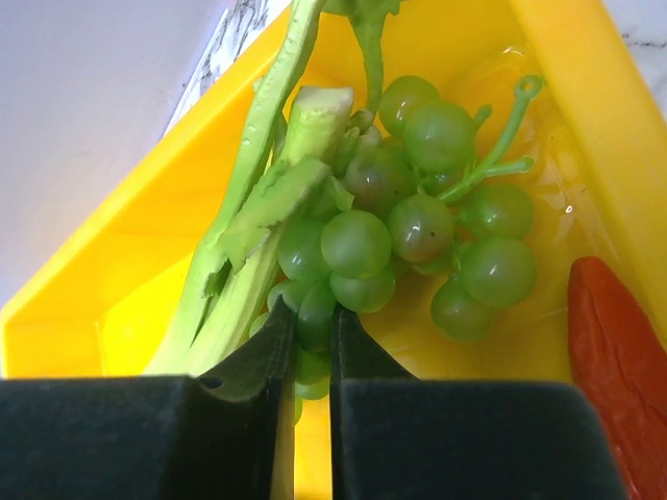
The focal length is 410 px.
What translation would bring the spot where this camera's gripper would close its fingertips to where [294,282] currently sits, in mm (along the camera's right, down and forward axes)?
(-6, -10, -26)

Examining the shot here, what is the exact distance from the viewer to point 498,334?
13.3 cm

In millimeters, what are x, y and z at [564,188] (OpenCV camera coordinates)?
(68, -19, 121)

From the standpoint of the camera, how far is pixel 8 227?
0.272m

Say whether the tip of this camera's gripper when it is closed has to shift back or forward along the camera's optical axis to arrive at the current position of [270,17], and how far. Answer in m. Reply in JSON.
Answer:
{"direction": "forward", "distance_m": 0.060}

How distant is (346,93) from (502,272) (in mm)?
62

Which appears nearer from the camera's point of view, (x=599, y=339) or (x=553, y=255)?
(x=599, y=339)

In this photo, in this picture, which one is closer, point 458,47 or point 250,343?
point 250,343

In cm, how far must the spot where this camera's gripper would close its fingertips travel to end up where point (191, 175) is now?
7.1

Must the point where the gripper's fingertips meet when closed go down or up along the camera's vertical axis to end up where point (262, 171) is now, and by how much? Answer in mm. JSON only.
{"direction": "up", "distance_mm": 42}

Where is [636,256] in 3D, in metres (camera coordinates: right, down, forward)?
(0.048, 0.001, 0.065)

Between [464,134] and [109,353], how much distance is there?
1.000 feet

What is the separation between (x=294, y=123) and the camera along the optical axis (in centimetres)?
10.5

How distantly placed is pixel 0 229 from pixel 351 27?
11.10 inches

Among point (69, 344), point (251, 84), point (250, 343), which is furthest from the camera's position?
point (69, 344)

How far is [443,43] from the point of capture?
123 mm

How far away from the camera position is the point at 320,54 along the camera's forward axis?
11.8 centimetres

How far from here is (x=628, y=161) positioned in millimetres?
65

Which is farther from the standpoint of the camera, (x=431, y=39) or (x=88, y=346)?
(x=88, y=346)

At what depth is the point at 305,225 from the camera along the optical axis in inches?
4.62

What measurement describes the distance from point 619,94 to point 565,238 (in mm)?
62

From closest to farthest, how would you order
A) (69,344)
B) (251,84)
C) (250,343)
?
(250,343)
(251,84)
(69,344)

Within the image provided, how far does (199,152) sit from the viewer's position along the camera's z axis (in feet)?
0.475

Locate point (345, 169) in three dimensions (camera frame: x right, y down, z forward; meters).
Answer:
(0.003, -0.024, 0.116)

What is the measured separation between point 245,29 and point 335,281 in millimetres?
174

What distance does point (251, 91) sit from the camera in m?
0.122

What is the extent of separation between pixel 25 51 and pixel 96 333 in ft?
0.658
